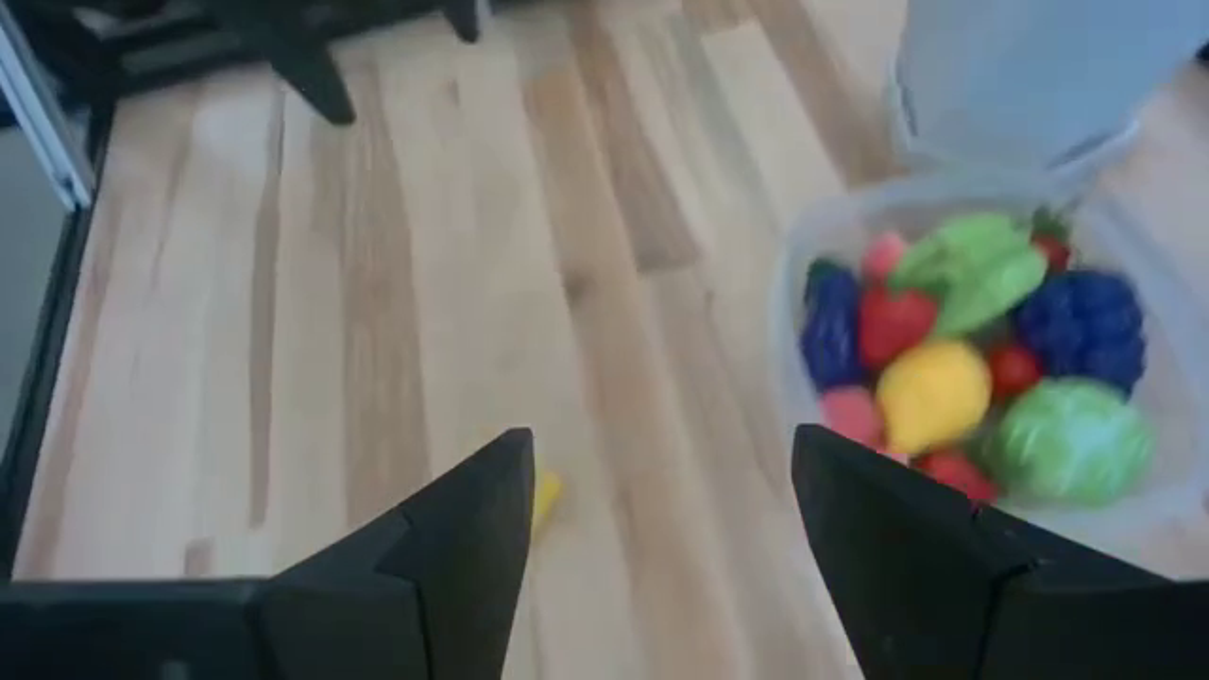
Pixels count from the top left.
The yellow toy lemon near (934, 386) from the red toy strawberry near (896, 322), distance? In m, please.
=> approximately 0.031 metres
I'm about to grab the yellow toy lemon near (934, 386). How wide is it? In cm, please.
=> approximately 4.6 centimetres
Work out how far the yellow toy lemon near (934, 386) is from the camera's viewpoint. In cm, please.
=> approximately 25.2 centimetres
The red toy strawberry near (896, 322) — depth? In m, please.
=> approximately 0.264 metres
